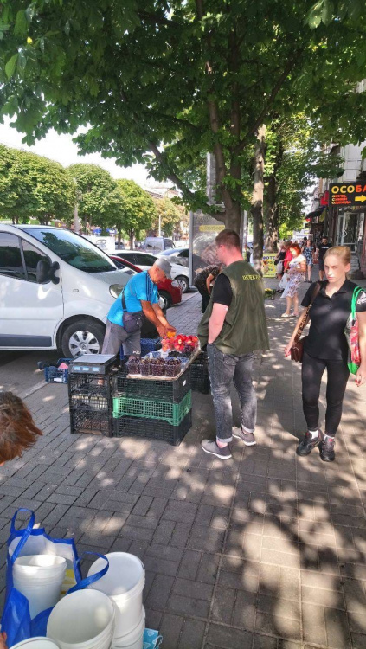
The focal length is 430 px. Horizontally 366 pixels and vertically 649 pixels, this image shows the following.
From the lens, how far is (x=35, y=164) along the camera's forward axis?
4131 centimetres

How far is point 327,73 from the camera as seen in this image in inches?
234

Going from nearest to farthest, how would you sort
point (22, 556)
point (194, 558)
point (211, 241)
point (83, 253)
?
point (22, 556) < point (194, 558) < point (83, 253) < point (211, 241)

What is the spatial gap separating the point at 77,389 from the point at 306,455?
2439mm

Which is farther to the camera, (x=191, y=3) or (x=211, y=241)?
(x=211, y=241)

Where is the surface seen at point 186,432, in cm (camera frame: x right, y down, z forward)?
(4, 118, 471)

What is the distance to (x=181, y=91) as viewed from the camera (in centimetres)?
636

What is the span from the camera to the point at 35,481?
387cm

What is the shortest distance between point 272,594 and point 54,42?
4.73 m

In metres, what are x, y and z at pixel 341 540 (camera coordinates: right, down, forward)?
(1.13, 1.55, 3.08)

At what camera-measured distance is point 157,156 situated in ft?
20.4

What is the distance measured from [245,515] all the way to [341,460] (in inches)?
51.5

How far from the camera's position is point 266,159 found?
1864 cm

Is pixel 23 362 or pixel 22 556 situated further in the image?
pixel 23 362

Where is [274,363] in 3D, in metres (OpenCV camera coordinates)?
(1.55, 0.65, 7.27)

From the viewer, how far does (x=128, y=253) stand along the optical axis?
14602mm

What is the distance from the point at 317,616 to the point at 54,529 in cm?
190

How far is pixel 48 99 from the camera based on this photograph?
4801 mm

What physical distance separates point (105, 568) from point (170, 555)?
108 centimetres

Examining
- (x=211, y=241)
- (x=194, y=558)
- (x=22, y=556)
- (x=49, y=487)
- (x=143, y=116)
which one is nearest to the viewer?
(x=22, y=556)

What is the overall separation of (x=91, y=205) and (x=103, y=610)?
5732 cm

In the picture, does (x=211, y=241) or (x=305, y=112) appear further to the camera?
(x=211, y=241)

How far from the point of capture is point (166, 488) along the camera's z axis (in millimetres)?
3709
